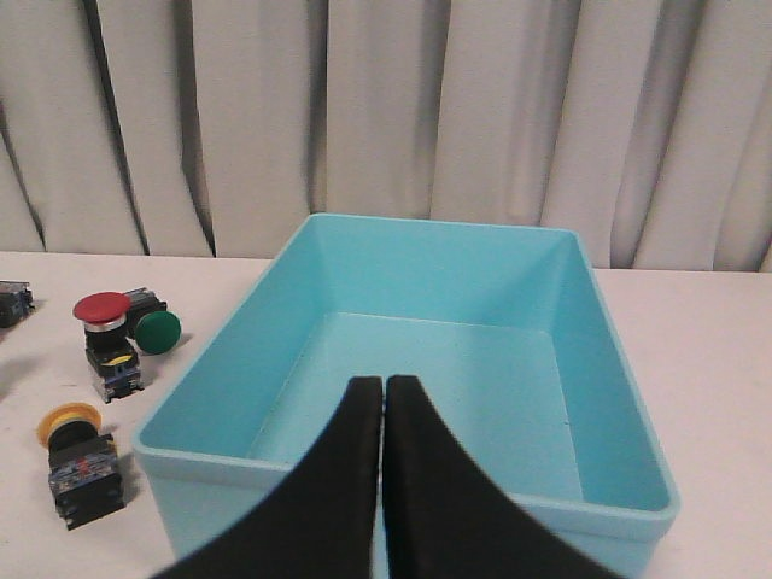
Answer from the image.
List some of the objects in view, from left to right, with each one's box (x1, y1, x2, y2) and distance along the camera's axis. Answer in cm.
beige curtain: [0, 0, 772, 270], 60.3 cm
small black object: [48, 421, 124, 530], 34.3 cm
light blue plastic bin: [134, 215, 678, 577], 54.5 cm

